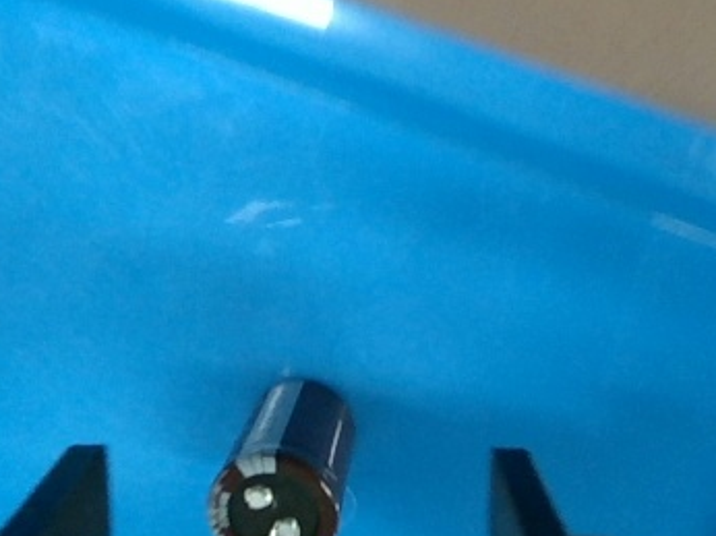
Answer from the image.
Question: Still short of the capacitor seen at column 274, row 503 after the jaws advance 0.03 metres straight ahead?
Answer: No

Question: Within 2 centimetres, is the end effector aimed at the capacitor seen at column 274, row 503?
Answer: Yes

